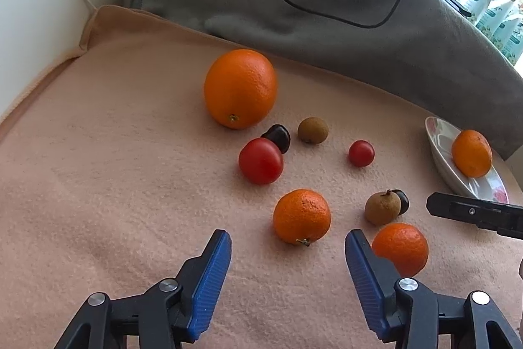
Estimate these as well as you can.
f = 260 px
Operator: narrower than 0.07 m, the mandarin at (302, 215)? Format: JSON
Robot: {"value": true}
